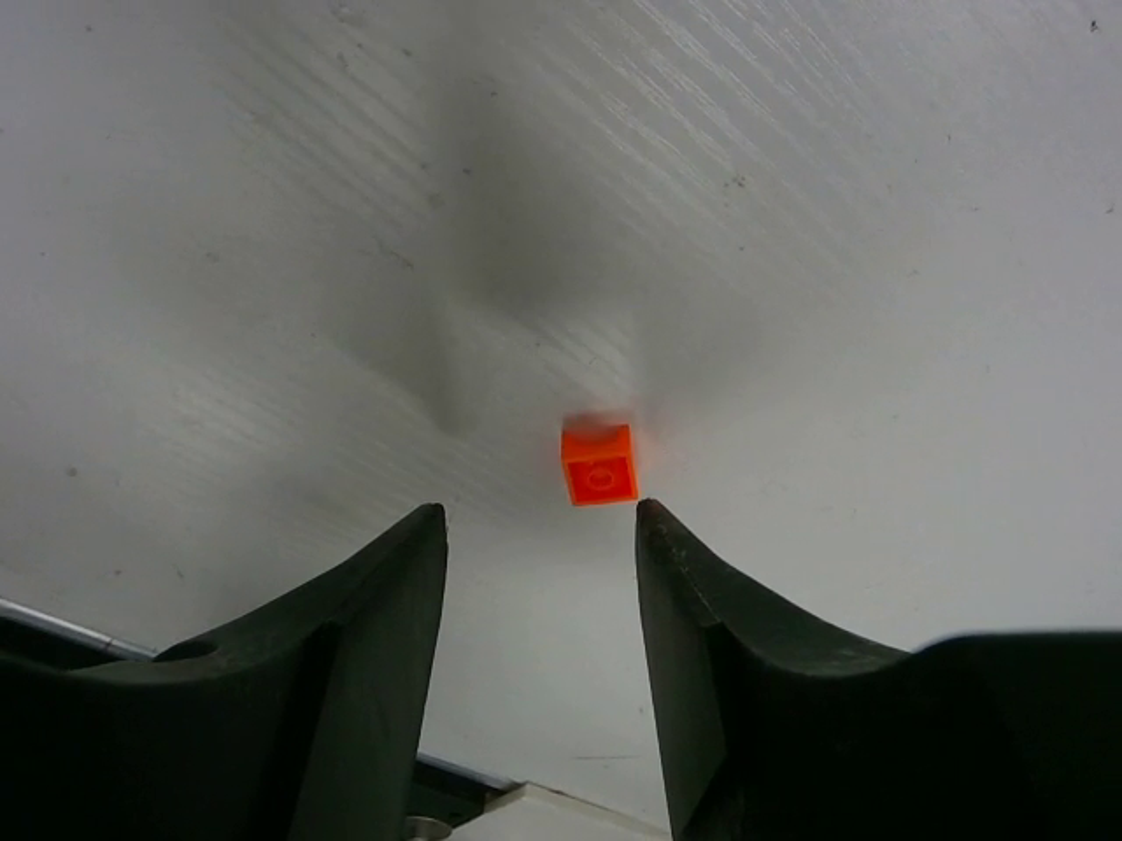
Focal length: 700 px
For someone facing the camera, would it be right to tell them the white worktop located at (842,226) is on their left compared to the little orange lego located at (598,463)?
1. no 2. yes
2
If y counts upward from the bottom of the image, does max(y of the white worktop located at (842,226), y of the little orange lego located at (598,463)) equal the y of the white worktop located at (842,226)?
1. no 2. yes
2
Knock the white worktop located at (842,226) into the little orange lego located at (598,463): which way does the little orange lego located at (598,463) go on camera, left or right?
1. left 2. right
1
